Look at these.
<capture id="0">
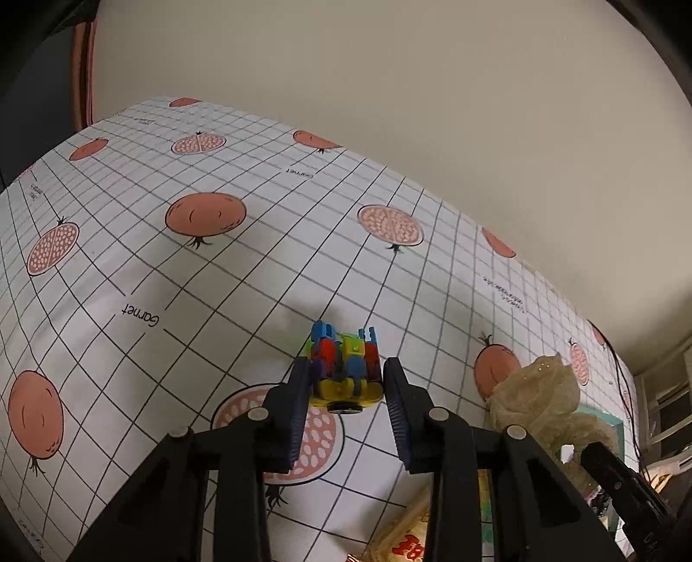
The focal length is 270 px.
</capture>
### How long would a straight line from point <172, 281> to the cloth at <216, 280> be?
About 3.2 cm

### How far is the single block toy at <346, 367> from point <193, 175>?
About 23.8 cm

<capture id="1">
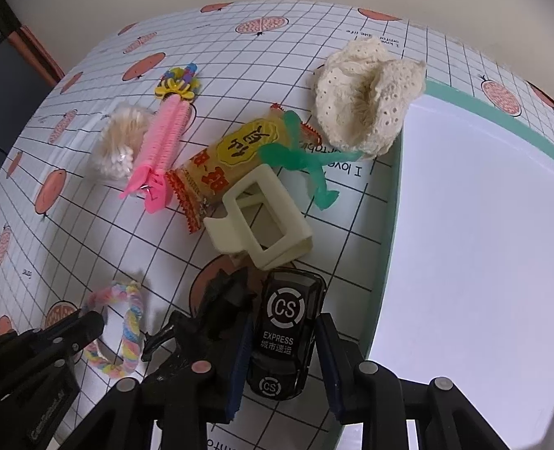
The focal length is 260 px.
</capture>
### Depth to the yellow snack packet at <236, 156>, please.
About 16.6 cm

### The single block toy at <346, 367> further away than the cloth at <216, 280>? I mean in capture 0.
No

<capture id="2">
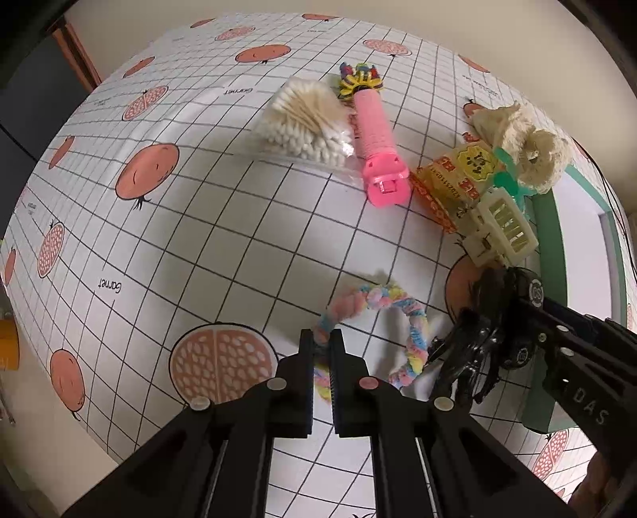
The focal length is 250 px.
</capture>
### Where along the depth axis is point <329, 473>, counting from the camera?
About 11.5 cm

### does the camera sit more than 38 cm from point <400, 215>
No

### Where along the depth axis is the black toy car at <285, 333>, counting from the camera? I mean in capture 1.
About 10.5 cm

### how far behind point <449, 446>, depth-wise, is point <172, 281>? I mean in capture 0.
About 9.0 cm

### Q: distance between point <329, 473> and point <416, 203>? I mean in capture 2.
About 19.3 cm

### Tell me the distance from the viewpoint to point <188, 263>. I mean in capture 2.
About 14.4 cm

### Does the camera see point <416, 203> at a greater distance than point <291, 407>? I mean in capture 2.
Yes

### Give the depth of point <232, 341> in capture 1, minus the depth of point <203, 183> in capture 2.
-6.8 cm

